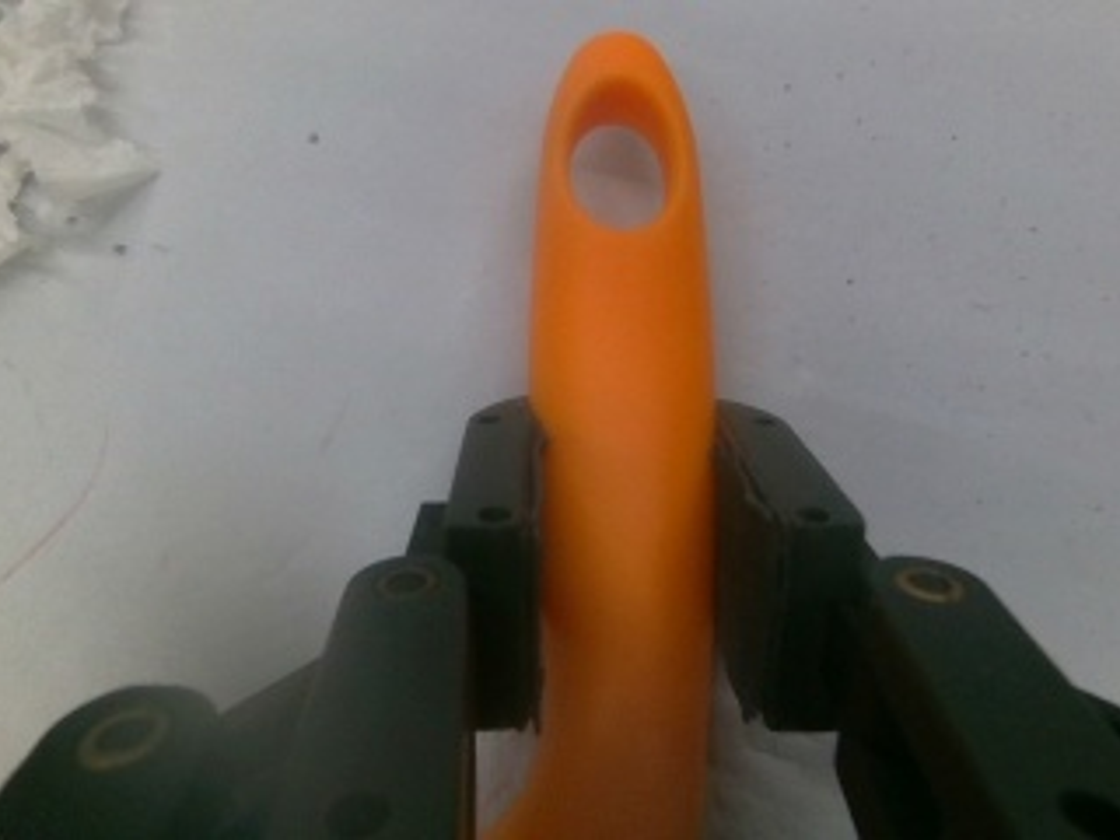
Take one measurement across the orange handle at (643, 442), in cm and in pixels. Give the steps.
Real span ~ 1.8 cm
Opposite edges: (546, 435), (710, 448)
Span in the image = sqrt((710 - 546)**2 + (448 - 435)**2) = 165 px
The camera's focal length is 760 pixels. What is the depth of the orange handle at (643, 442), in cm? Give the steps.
Distance = focal length * real span / span in the image = 760 * 1.8 / 165 = 8.3 cm
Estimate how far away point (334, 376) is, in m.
0.116
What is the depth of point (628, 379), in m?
0.082
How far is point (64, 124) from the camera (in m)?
0.128
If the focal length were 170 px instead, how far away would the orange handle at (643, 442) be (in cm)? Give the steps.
Distance = focal length * real span / span in the image = 170 * 1.8 / 165 = 1.9 cm
